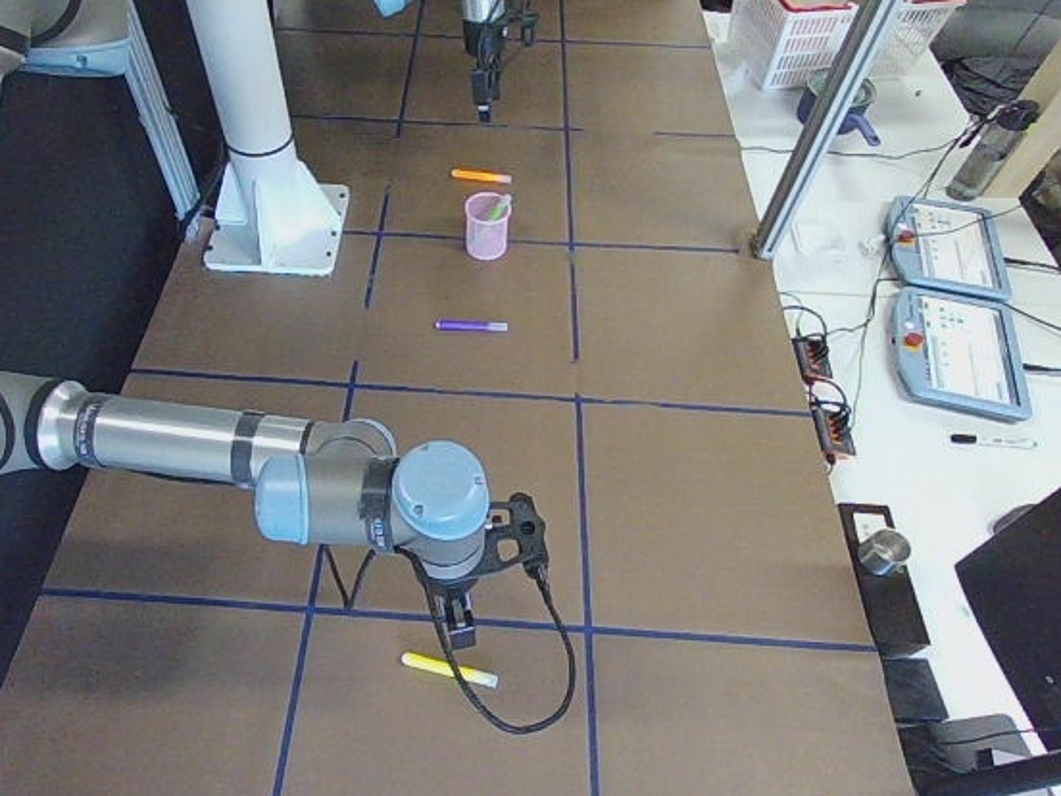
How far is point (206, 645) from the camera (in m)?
0.996
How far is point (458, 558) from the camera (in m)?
0.630
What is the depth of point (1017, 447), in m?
1.305
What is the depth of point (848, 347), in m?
1.444
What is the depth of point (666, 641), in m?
0.999
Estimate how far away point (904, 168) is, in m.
1.783
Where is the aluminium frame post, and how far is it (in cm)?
(810, 166), 124.6 cm
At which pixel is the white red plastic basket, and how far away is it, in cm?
(789, 24), 181.2 cm
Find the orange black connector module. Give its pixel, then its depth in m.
(812, 352), 1.386 m
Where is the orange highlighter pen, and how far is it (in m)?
(466, 174), 1.587 m
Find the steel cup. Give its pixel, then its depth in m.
(883, 550), 1.086 m
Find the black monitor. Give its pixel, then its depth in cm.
(1011, 581), 91.0 cm
